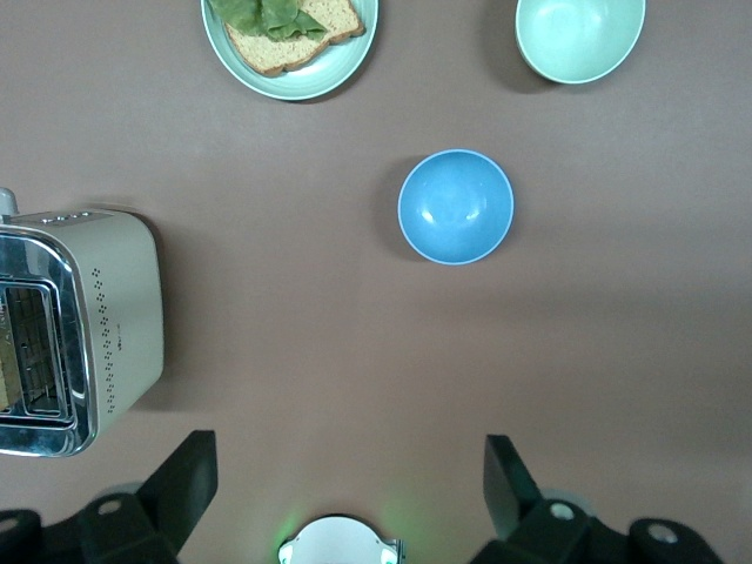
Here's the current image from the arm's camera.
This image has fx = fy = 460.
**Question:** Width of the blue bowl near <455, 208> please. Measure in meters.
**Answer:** 0.134 m

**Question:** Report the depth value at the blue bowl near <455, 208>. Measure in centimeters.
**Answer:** 57.4 cm

